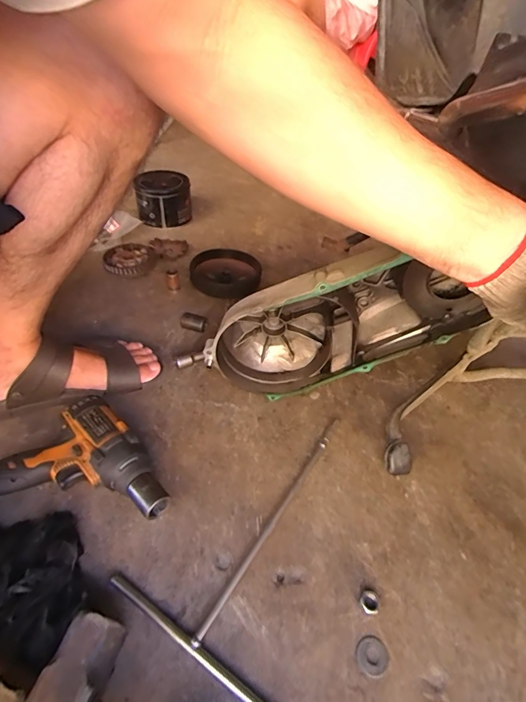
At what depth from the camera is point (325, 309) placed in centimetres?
51.1

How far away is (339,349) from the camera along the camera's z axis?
50.9 centimetres

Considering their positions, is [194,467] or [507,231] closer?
[507,231]

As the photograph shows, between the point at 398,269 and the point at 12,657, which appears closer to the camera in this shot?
the point at 12,657

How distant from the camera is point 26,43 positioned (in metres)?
0.265

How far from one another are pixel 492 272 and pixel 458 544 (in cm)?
31.8

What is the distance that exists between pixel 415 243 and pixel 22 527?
0.455 metres

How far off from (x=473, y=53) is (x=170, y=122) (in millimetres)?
1221

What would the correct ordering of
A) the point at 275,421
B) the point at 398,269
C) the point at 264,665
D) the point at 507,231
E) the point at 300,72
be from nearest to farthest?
the point at 300,72
the point at 507,231
the point at 264,665
the point at 398,269
the point at 275,421

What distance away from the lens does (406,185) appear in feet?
0.832

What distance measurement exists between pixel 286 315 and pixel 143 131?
27.8 cm

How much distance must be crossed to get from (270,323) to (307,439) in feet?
0.551

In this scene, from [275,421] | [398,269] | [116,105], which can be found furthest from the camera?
[275,421]

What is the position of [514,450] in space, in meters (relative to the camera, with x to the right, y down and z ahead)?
(0.346, 0.136, 0.531)

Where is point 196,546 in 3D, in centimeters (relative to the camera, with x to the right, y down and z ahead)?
(-7.0, 20.8, 41.0)

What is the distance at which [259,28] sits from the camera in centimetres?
22.1

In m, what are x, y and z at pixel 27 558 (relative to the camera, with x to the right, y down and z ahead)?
(-0.220, 0.193, 0.360)

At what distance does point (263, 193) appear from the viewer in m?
1.118

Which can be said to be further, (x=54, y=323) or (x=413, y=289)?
(x=54, y=323)

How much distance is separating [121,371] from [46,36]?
366 millimetres

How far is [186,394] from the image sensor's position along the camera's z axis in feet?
1.828

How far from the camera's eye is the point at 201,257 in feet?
2.537

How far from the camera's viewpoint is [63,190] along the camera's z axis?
1.055 feet
